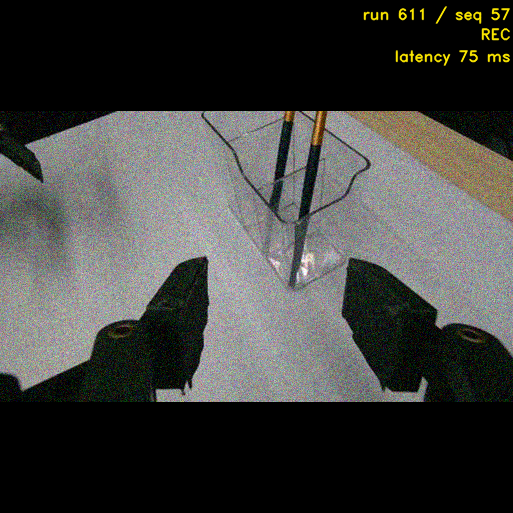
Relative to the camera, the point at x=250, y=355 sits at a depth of 0.215 metres.
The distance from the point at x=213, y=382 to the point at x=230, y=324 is 0.046 metres.
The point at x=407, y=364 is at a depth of 0.071 metres.
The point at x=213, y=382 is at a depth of 0.207 metres.
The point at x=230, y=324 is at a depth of 0.231 metres.
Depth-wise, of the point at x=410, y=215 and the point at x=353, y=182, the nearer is the point at x=353, y=182.
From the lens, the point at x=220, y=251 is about 0.274 metres away.
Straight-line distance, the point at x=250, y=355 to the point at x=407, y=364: 0.157 metres.
